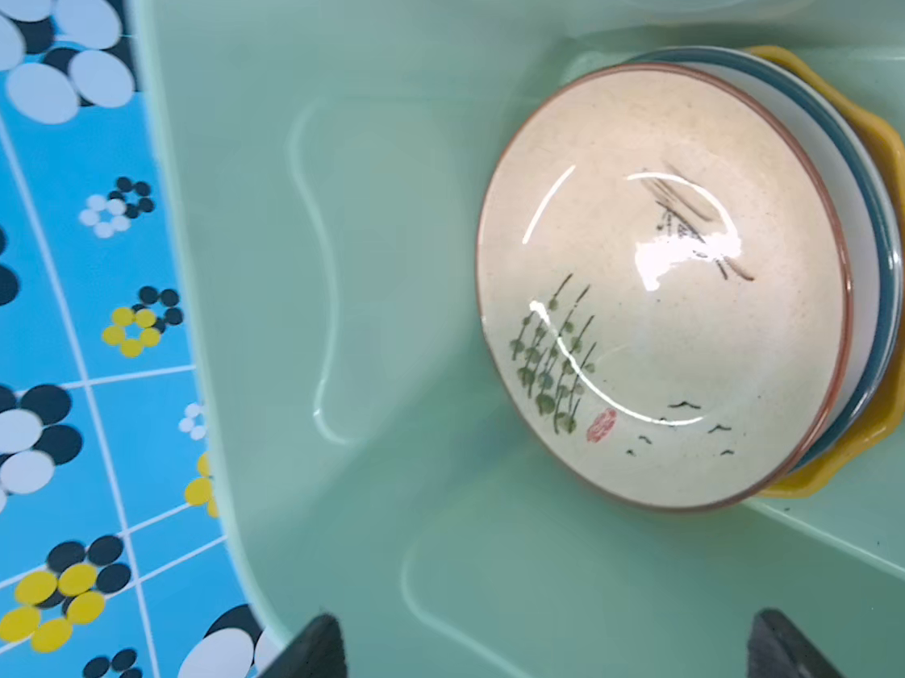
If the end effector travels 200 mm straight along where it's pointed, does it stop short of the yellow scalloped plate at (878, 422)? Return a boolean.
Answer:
false
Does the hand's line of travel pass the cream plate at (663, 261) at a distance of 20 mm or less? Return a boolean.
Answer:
false
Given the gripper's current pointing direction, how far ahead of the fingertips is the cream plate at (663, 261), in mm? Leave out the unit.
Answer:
162
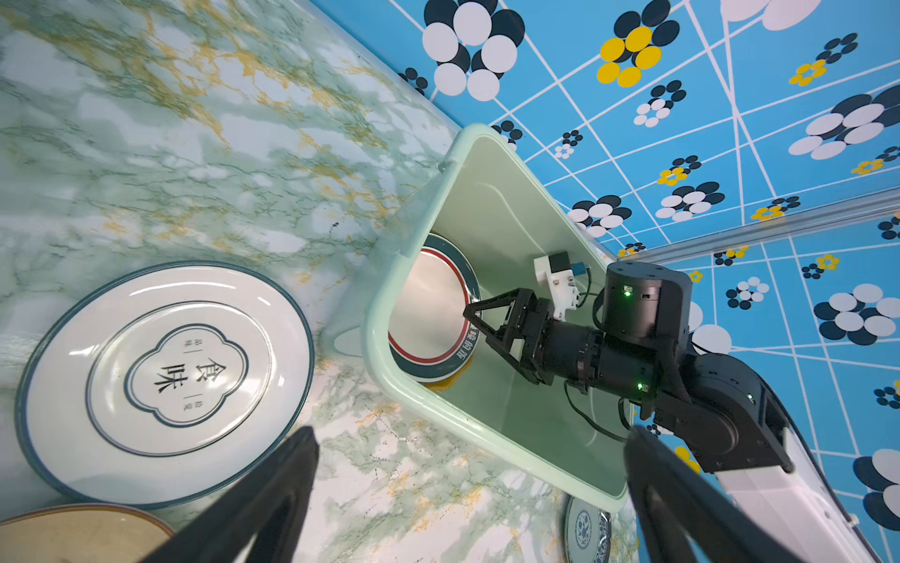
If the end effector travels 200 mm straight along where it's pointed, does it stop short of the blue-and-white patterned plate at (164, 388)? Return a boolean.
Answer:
false
